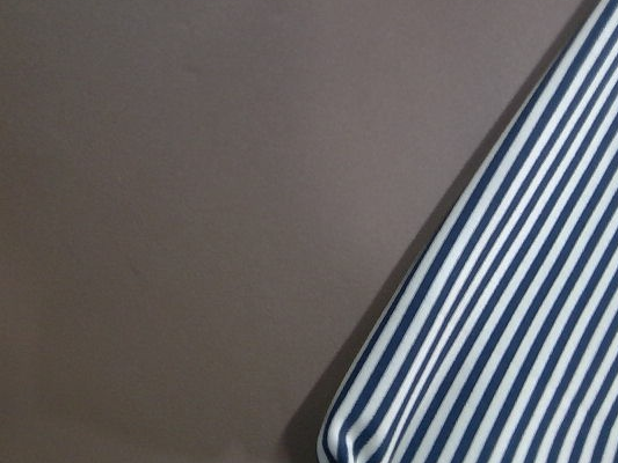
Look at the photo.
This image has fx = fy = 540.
Question: Quick one: depth of pixel (166,160)?
Answer: About 17.0cm.

Question: I'd like the distance from the camera to pixel (16,100).
Answer: The depth is 17.0cm.

Question: How far off is pixel (408,283) from whoever took this picture?
Answer: I'd estimate 17.1cm.

Question: Guess how far pixel (122,293) is from the lens.
Answer: Looks like 16.6cm.

